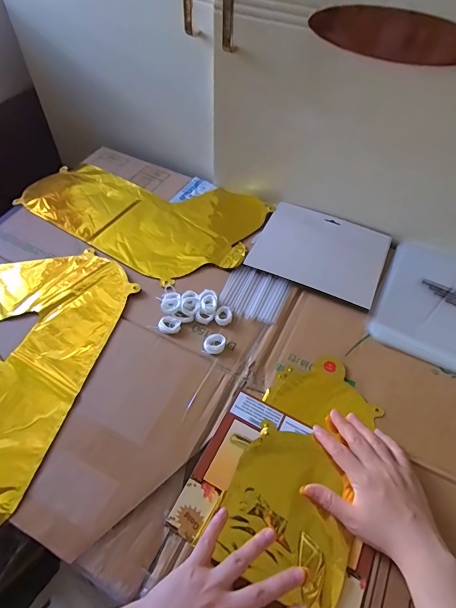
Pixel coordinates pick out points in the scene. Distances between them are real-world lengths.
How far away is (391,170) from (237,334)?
0.408 metres

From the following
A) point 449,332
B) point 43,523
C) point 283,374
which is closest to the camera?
point 43,523

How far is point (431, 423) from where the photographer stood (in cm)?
45.7

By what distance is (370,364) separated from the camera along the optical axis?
0.500m

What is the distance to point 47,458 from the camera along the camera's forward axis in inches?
16.16

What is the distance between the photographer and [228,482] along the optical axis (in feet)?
1.311

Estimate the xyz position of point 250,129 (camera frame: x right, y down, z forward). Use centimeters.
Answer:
(3.7, -28.5, 62.2)

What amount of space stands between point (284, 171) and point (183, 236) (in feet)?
0.701

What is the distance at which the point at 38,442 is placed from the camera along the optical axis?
0.415 metres

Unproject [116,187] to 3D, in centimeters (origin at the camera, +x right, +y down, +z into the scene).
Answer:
(-20.2, -21.0, 68.8)

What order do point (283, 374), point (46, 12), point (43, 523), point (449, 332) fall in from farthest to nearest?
point (46, 12) > point (449, 332) > point (283, 374) > point (43, 523)

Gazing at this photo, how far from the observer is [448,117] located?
61.1 cm

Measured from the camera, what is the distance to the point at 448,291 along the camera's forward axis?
22.63 inches

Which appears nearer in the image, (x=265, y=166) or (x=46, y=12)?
(x=265, y=166)

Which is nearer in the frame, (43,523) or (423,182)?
(43,523)

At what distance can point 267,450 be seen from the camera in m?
0.422

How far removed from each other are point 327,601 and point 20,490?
12.68 inches

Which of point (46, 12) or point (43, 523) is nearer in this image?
point (43, 523)

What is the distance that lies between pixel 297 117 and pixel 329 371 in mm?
413

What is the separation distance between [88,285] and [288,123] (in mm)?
410

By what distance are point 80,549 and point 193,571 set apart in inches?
4.51

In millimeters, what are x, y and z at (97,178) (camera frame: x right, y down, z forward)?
(-242, -233, 707)

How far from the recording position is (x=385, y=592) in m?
0.356
